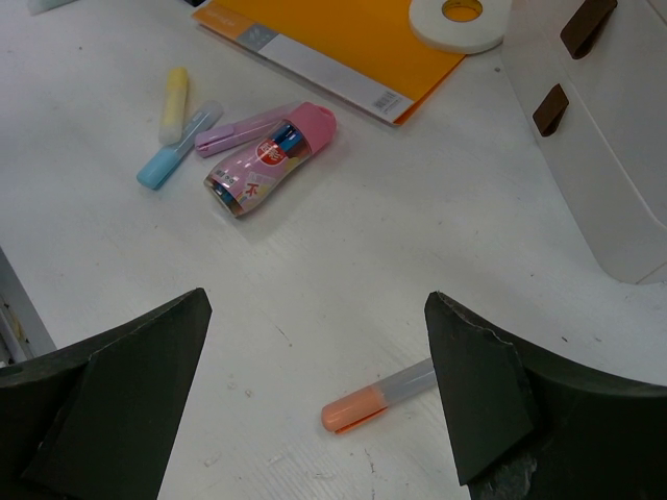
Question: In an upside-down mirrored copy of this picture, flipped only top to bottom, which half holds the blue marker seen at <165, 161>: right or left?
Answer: Left

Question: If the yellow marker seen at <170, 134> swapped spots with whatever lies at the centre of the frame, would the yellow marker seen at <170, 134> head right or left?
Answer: Right

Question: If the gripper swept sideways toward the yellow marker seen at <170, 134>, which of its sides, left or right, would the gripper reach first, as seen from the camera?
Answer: Right

